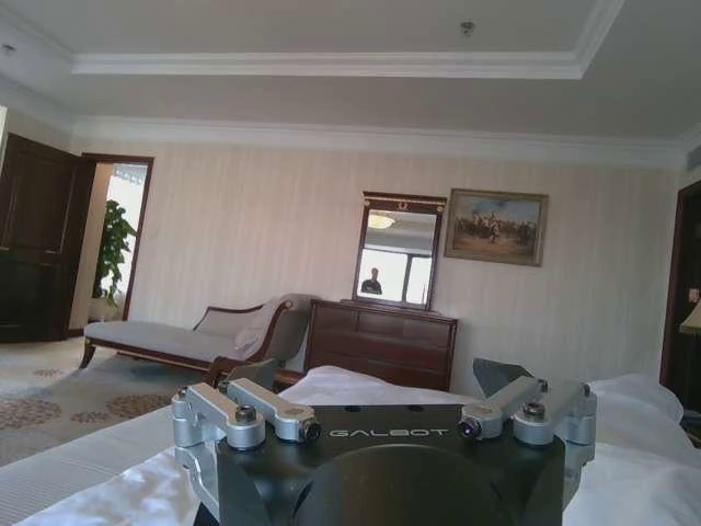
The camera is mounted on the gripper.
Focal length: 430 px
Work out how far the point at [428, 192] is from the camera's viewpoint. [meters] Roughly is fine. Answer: 3.76 m
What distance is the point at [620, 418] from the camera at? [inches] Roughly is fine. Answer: 37 in
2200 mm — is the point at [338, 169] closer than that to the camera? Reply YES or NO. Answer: NO
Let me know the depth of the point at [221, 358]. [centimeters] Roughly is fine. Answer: 205 cm
